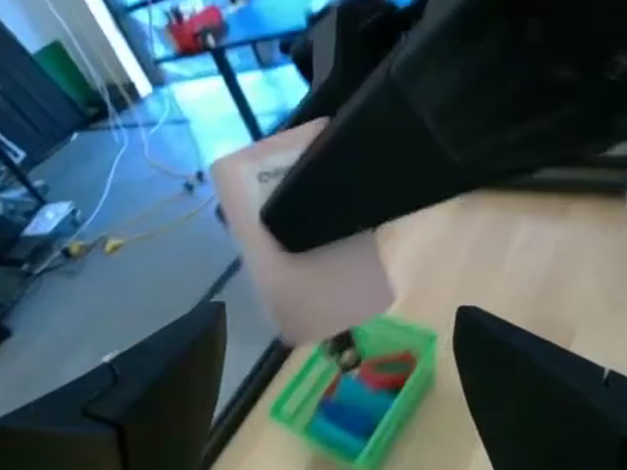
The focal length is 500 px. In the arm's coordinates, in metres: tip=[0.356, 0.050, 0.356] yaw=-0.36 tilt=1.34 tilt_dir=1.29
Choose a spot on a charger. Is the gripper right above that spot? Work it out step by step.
Charger: pixel (311, 257)
Going straight down, the gripper lands at: (337, 325)
Error right in the image ≈ -0.002 m
Error up in the image ≈ 0.007 m
Image right, in the arm's axes = (cos(yaw), sin(yaw)) = (cos(-0.36), sin(-0.36)) = (0.936, -0.352)
Image up, in the arm's axes = (-sin(yaw), cos(yaw)) = (0.352, 0.936)
Move = error right * image right + error up * image up = -0.002 * (0.936, -0.352) + 0.007 * (0.352, 0.936) = (0.001, 0.007) m
Target = tip + move = (0.356, 0.050) + (0.001, 0.007) = (0.357, 0.057) m
Distance to move = sqrt(0.001^2 + 0.007^2) = 0.007 m
Lined up (within 0.02 m)? 0.007 < 0.02, so yes
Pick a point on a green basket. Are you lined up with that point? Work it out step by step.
Green basket: pixel (357, 390)
Going straight down, the gripper lands at: (337, 325)
Error right in the image ≈ -0.055 m (measured in the arm's xy plane; from this camera angle, the point appears right of the landing spot)
Error up in the image ≈ 0.241 m (measured in the arm's xy plane; from this camera angle, the point appears below the landing spot)
Image right, in the arm's axes = (cos(yaw), sin(yaw)) = (cos(-0.36), sin(-0.36)) = (0.936, -0.352)
Image up, in the arm's axes = (-sin(yaw), cos(yaw)) = (0.352, 0.936)
Move = error right * image right + error up * image up = -0.055 * (0.936, -0.352) + 0.241 * (0.352, 0.936) = (0.033, 0.245) m
Target = tip + move = (0.356, 0.050) + (0.033, 0.245) = (0.389, 0.295) m
Distance to move = sqrt(0.033^2 + 0.245^2) = 0.247 m
Lined up (within 0.02 m)? 0.247 >= 0.02, so no
